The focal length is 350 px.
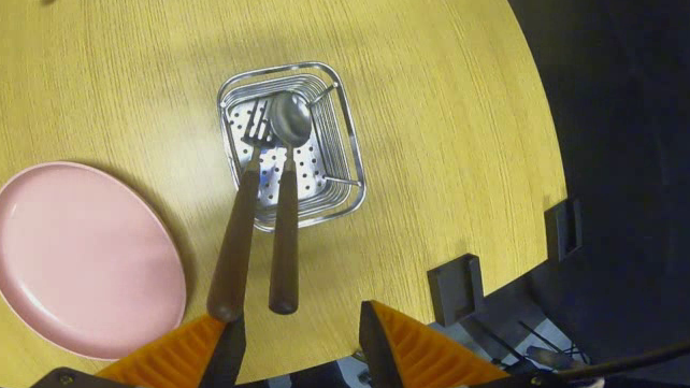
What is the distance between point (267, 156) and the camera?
28.3 centimetres

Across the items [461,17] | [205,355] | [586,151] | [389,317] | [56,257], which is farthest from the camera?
[586,151]

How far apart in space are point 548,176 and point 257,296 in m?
0.36

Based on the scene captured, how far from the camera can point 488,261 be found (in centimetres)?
36.0

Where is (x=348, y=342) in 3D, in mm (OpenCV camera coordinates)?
(7, 169, 322)

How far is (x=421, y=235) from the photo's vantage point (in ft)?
1.09

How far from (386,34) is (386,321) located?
0.977ft

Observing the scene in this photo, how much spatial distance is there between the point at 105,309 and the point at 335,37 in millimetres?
360

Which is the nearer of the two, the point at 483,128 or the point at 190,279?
the point at 190,279

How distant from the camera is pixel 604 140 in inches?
14.21

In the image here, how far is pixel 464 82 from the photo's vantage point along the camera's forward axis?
0.34 metres

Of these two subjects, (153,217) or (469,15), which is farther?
(469,15)

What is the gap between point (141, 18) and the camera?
9.69 inches

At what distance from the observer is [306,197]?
11.74 inches

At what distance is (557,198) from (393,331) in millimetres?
368

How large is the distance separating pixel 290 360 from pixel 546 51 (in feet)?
1.71

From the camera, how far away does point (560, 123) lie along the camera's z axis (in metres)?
0.41

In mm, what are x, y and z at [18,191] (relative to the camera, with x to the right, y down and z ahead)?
(-275, 4, 205)

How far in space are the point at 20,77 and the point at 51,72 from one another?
4.1 cm

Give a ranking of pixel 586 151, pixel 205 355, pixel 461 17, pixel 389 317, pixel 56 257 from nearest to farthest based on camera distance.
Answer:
pixel 205 355 < pixel 389 317 < pixel 56 257 < pixel 461 17 < pixel 586 151

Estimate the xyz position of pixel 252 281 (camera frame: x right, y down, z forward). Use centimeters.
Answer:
(-8.0, 8.9, 29.3)

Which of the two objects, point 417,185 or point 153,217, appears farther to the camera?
point 417,185

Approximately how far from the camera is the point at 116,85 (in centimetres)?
24.6
